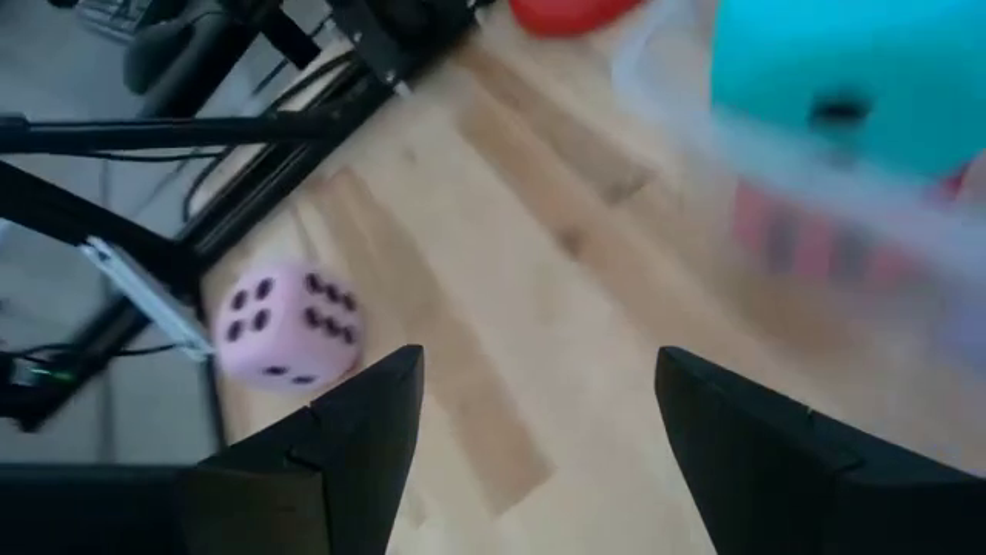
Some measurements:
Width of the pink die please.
~106 mm
